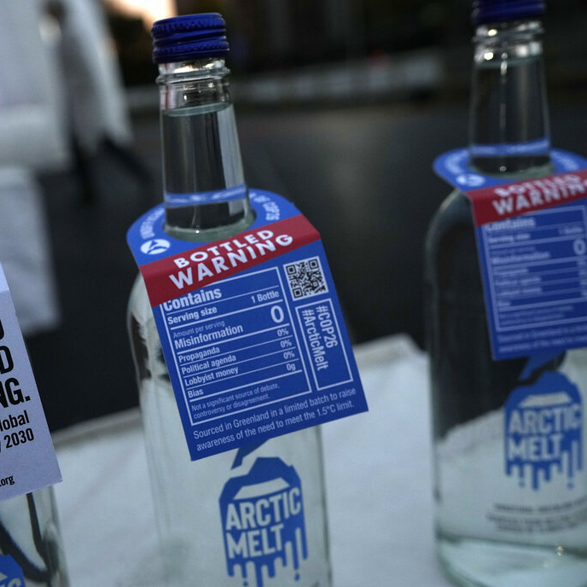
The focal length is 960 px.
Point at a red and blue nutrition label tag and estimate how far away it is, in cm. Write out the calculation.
Location: (248, 327)
Endpoints: (161, 206), (290, 432)
Apparent size = sqrt((290 - 161)**2 + (432 - 206)**2) = 260 px
Physical size ~ 9.4 cm
Distance = focal length * physical size / apparent size = 960 * 9.4 / 260 = 34.7 cm
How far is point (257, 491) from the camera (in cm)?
37.6
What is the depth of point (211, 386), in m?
0.344
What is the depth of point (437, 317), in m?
0.446
